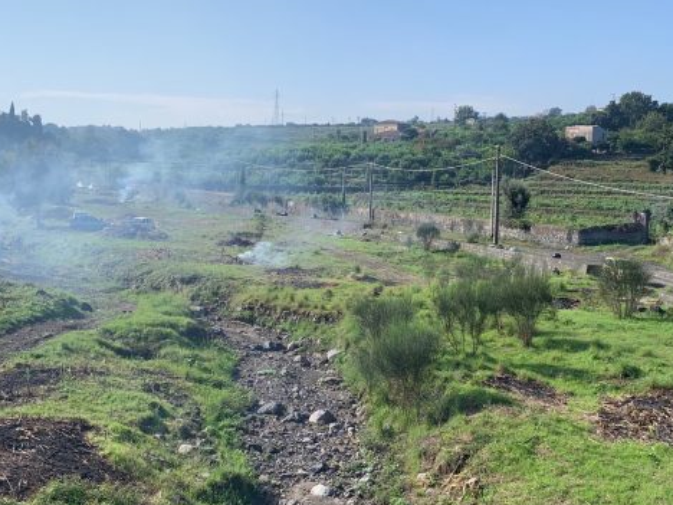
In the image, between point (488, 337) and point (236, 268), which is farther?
point (236, 268)

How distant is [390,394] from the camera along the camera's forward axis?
60.6 ft

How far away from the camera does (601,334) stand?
21242 mm

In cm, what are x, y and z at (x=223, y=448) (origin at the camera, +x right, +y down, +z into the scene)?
(-218, 380, 1707)

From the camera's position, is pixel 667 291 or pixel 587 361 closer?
pixel 587 361

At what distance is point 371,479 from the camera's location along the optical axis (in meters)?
15.7

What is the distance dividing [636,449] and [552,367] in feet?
17.7

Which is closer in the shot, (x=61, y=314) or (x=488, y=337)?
(x=488, y=337)

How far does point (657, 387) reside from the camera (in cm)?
1652

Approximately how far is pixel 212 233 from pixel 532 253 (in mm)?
24093

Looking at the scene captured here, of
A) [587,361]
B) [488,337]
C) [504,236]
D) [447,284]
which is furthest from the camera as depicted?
[504,236]

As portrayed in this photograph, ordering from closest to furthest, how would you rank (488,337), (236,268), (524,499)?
(524,499)
(488,337)
(236,268)

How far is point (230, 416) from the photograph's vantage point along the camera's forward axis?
19500 millimetres

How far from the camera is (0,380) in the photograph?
64.5 feet

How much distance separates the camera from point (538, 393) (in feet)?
56.2

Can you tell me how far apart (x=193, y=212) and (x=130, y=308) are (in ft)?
138

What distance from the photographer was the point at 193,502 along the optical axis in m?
13.7

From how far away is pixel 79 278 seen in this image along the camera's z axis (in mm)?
39780

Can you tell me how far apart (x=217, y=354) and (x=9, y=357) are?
18.3ft

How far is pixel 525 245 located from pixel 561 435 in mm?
30503

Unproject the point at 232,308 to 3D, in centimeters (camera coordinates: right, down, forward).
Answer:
(-387, 209, 3266)

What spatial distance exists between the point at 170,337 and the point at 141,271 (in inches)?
566

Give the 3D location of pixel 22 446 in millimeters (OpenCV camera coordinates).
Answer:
(-5121, 3172, 14574)
